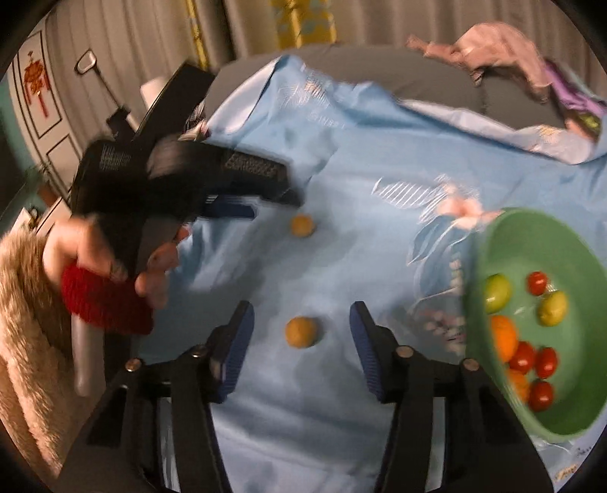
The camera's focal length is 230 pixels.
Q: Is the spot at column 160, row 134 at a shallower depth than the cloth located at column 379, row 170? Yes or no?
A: yes
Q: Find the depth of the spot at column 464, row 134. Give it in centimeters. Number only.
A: 37.4
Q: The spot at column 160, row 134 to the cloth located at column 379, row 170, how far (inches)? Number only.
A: 11.8
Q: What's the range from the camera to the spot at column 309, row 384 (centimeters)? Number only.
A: 15.6
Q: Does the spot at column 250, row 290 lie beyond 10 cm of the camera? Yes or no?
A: yes
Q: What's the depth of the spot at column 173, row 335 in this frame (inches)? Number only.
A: 7.7
